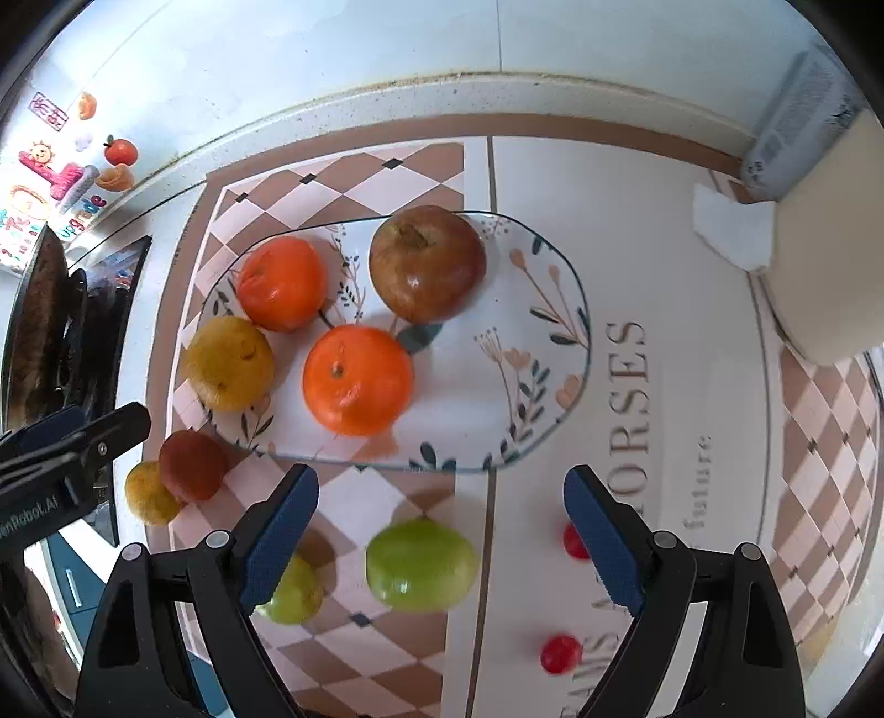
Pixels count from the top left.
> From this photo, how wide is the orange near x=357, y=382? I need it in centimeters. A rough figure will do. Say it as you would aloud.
six centimetres
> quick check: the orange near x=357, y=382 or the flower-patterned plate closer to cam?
the orange
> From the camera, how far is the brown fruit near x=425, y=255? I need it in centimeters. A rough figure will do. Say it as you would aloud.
sixteen centimetres
